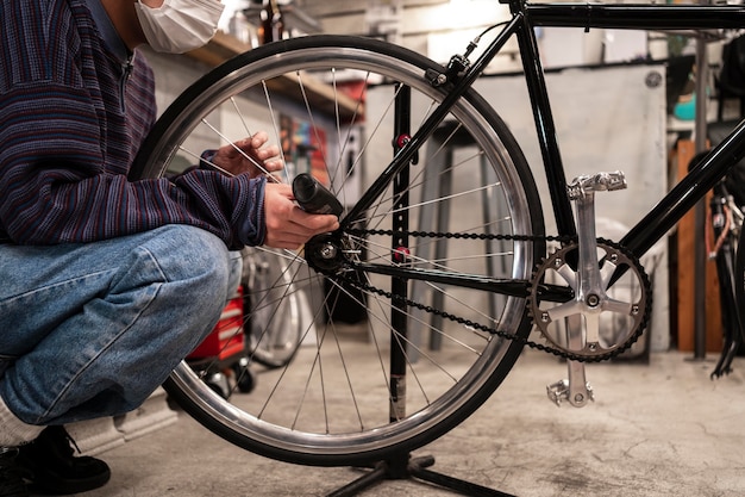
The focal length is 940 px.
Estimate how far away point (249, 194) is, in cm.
122.1
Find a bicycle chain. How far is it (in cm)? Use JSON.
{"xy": [536, 269], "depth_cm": 131.4}
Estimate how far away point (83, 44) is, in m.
1.204
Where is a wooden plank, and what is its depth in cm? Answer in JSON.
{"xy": [690, 275], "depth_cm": 244.4}
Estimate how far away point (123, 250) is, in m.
1.172
